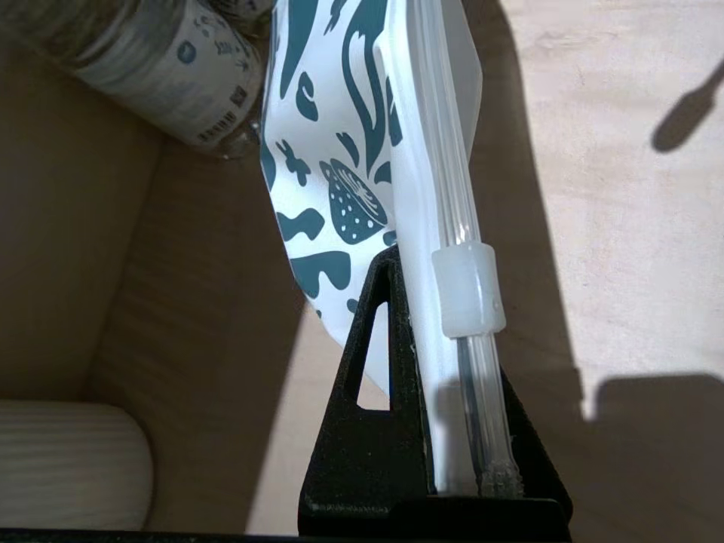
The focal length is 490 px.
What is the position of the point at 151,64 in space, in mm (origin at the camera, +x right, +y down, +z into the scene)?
(-95, -94, 225)

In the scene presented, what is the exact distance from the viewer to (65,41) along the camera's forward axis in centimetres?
21.1

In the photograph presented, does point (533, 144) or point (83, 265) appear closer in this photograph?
point (533, 144)

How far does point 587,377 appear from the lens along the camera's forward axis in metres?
0.187

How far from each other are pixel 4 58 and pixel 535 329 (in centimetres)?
28.7

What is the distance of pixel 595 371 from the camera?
18.6 centimetres

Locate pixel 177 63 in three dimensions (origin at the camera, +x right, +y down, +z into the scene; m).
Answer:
(-0.085, -0.096, 0.230)

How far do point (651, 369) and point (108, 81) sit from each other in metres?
0.262

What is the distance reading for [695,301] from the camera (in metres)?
0.175

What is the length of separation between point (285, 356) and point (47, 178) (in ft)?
0.554

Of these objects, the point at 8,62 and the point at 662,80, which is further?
the point at 8,62

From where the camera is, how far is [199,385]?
268 mm

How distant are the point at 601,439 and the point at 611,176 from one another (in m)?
0.103

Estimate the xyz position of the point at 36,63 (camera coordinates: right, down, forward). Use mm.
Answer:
(-171, -109, 261)

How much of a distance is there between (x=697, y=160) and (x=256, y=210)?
211 mm

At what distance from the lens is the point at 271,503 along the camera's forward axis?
0.230 m

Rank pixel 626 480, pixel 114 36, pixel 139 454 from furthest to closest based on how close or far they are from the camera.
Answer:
1. pixel 139 454
2. pixel 114 36
3. pixel 626 480

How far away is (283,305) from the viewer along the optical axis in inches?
10.09

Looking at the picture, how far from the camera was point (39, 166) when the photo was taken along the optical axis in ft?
0.888

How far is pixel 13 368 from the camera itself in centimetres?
27.8

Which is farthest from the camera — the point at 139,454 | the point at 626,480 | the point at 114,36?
the point at 139,454

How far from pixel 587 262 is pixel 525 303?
0.029 m

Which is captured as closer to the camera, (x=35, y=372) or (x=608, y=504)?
(x=608, y=504)
